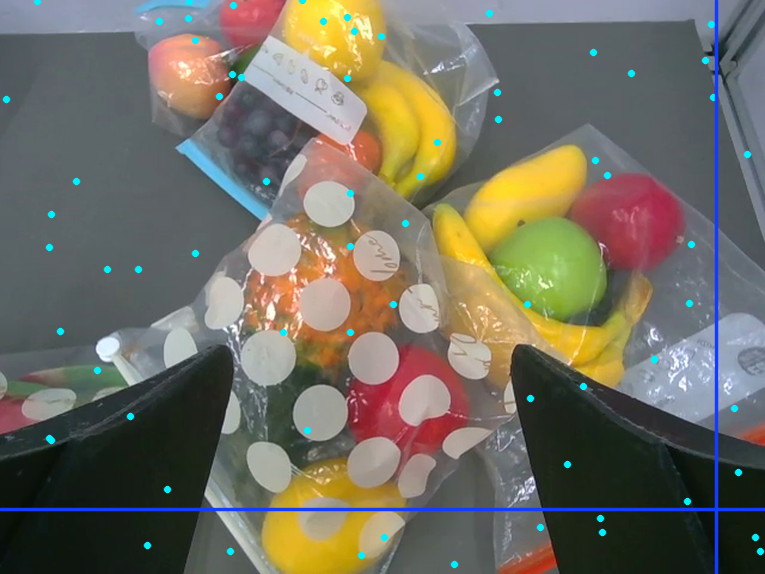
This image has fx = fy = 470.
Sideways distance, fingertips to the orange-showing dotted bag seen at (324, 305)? left 2.9 cm
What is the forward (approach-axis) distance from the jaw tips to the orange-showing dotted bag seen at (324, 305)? 8.4 cm
